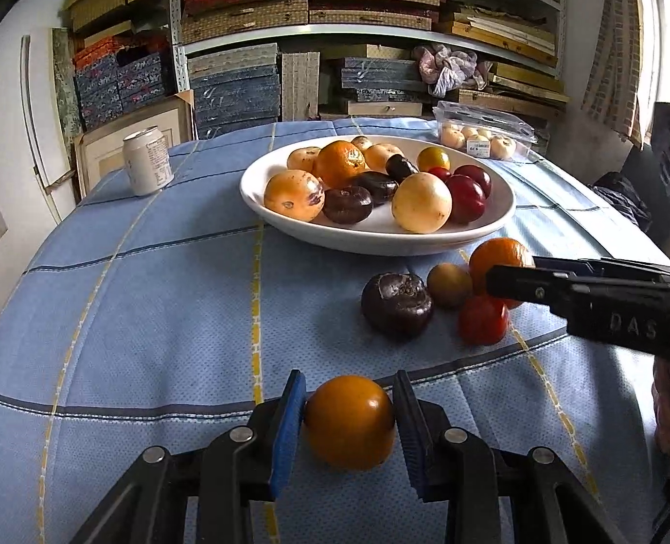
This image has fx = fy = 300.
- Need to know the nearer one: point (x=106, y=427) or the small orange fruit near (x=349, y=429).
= small orange fruit near (x=349, y=429)
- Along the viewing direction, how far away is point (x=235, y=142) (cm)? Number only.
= 49.8
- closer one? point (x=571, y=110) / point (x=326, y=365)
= point (x=326, y=365)
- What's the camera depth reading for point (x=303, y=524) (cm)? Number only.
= 8.9
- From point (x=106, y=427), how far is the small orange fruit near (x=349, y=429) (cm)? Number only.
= 14.2
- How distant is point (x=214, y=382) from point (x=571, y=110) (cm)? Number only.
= 189.9
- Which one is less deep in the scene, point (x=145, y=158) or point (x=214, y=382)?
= point (x=214, y=382)
